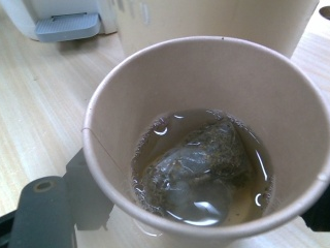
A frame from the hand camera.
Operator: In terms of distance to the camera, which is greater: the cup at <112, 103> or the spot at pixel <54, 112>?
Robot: the spot at pixel <54, 112>
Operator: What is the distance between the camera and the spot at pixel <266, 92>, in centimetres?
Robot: 8.8 centimetres
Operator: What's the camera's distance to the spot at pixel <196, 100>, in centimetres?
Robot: 11.1 centimetres
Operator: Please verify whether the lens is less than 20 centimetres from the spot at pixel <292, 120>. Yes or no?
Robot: yes
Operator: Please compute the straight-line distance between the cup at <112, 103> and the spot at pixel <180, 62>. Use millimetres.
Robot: 33 millimetres
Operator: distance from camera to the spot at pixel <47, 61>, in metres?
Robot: 0.263 metres
